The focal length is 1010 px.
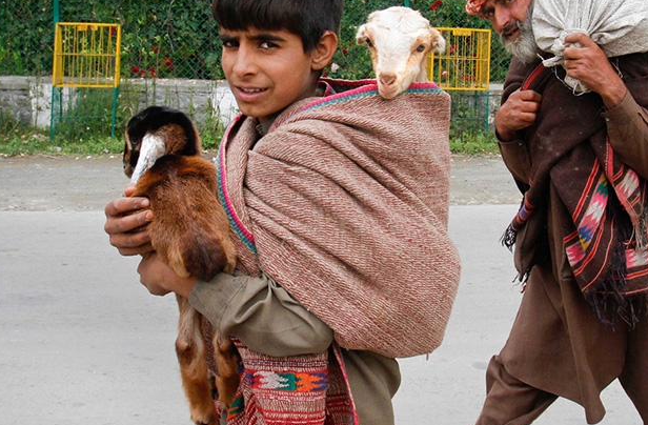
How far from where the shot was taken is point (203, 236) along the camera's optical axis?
1.76 metres

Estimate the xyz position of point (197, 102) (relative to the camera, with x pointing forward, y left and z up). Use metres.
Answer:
(10.71, 1.33, 1.16)

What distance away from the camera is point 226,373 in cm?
193

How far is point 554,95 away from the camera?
2706 mm

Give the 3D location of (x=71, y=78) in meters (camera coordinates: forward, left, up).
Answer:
(10.55, 2.61, 1.38)

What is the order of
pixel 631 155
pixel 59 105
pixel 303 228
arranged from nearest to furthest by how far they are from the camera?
1. pixel 303 228
2. pixel 631 155
3. pixel 59 105

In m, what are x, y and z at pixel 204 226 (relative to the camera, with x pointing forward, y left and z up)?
(1.77, 0.21, -0.02)

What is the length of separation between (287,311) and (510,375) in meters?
1.47

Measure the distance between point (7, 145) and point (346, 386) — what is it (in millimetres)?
8752

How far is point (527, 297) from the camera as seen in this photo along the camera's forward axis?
3095 mm

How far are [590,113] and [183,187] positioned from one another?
129cm

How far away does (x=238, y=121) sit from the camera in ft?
6.80

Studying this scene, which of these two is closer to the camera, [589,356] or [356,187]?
[356,187]

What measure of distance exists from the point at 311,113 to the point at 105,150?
832 cm

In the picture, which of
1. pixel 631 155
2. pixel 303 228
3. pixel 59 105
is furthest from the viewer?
pixel 59 105

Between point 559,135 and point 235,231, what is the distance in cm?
120

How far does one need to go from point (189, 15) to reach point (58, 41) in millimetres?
1461

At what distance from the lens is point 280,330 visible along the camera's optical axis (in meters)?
1.76

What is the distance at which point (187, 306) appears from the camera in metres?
1.97

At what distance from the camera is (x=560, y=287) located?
291 centimetres

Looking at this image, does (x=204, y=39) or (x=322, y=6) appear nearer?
(x=322, y=6)

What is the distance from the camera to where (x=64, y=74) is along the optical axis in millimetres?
10643

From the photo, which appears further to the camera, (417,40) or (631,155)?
(631,155)
